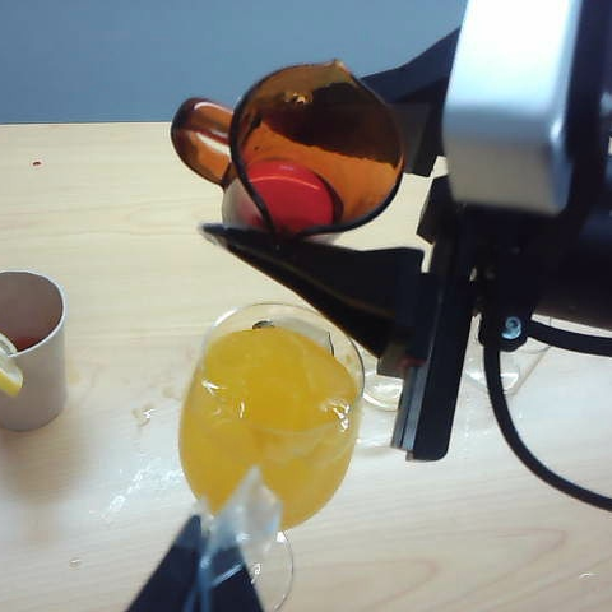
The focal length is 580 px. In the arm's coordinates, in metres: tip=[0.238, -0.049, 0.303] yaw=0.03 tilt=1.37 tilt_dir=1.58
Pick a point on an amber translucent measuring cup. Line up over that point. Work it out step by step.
Amber translucent measuring cup: at (315, 145)
Where the gripper would land: below the picture
Gap right in the picture ~ 0.028 m
Gap up in the picture ~ 0.150 m
Picture right, in the arm's axes = (cos(yaw), sin(yaw)) = (cos(0.03), sin(0.03)) = (1.000, 0.030)
Picture up, in the arm's axes = (-sin(yaw), cos(yaw)) = (-0.030, 1.000)
Move = gap right * picture right + gap up * picture up = 0.028 * (1.000, 0.030) + 0.150 * (-0.030, 1.000) = (0.024, 0.151) m
Goal = tip + move = (0.238, -0.049) + (0.024, 0.151) = (0.262, 0.102) m
Length of the move = sqrt(0.024**2 + 0.151**2) = 0.153 m
Already lined up (within 0.02 m)? 0.153 >= 0.02, so no
